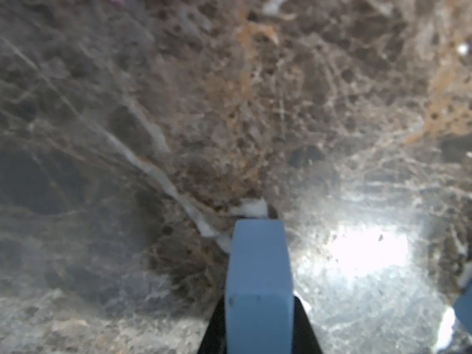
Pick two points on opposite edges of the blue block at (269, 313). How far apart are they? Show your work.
Physical span ≈ 1.6 cm
Edge pixels: (225, 313), (294, 313)
Apparent span = 294 - 225 = 69 px
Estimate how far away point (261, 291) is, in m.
0.065
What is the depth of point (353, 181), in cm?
8.5
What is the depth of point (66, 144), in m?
0.077
